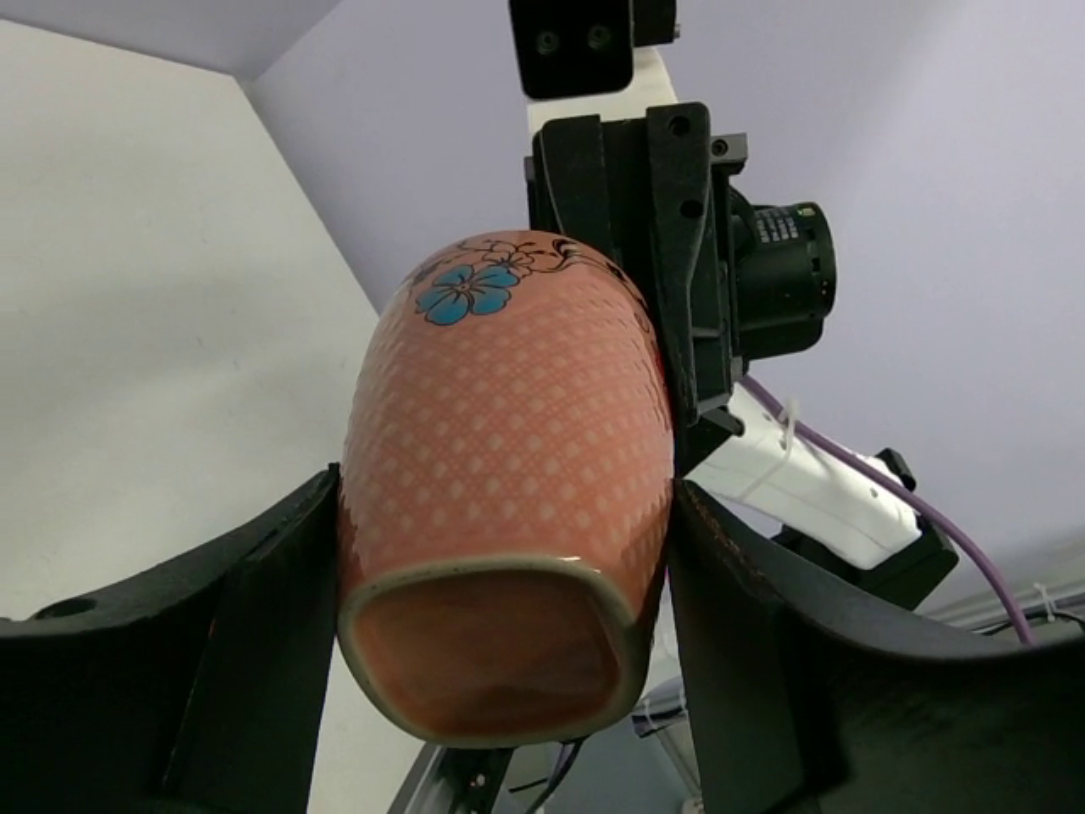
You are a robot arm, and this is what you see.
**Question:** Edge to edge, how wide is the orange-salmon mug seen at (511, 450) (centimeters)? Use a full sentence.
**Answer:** Side to side, the width of the orange-salmon mug seen at (511, 450) is about 6.2 cm.

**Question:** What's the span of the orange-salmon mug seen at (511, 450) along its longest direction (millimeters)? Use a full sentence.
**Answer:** The longest measurement of the orange-salmon mug seen at (511, 450) is around 113 mm.

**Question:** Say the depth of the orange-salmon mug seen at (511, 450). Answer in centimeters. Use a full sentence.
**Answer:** Looking through the camera, the orange-salmon mug seen at (511, 450) is about 11.1 cm away.

